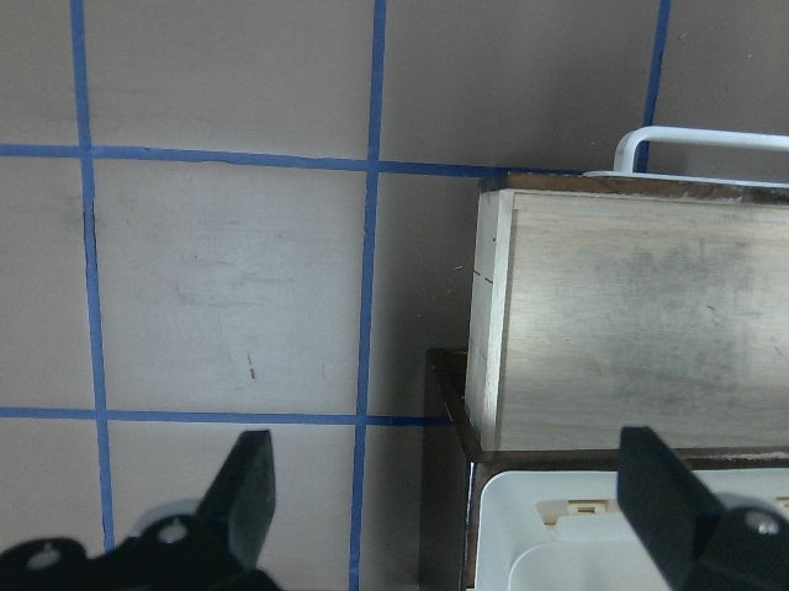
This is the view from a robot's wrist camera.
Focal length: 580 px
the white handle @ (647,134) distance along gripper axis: 22.3 centimeters.
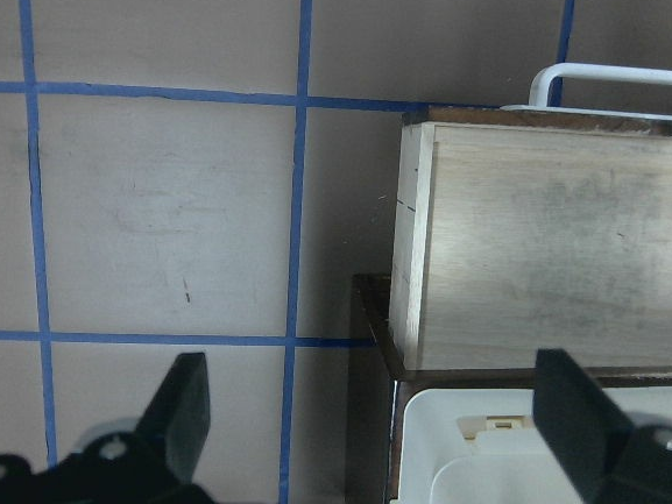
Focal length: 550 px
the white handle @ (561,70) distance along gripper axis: 22.5 centimeters.
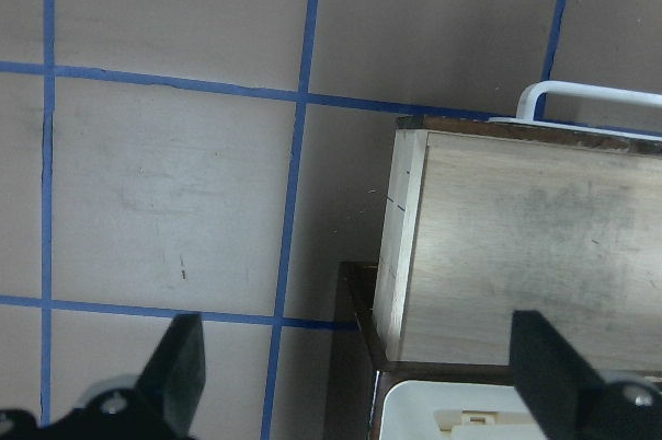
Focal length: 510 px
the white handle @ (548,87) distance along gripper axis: 22.2 centimeters.
